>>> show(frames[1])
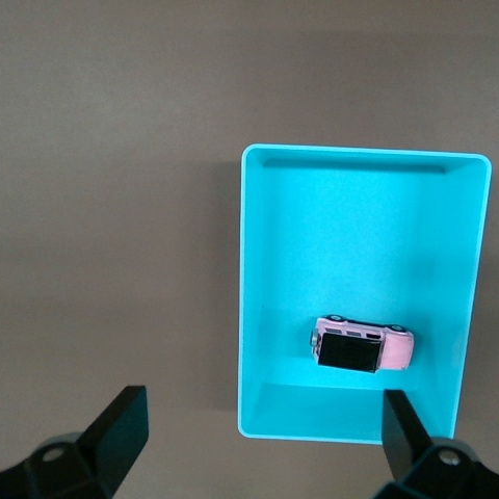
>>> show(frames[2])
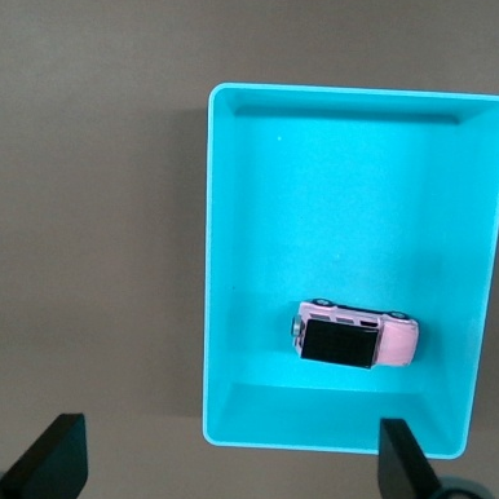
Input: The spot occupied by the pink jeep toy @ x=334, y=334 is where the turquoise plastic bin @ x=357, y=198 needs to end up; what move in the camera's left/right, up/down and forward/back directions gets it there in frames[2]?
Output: 2.6 cm left, then 13.3 cm down, then 2.2 cm back
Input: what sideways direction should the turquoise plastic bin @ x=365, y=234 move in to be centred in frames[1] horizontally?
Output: Left
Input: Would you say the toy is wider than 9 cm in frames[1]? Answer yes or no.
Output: No
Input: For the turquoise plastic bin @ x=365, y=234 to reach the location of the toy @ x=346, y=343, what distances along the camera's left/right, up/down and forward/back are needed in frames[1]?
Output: 2.6 cm left, then 13.0 cm down, then 2.4 cm back
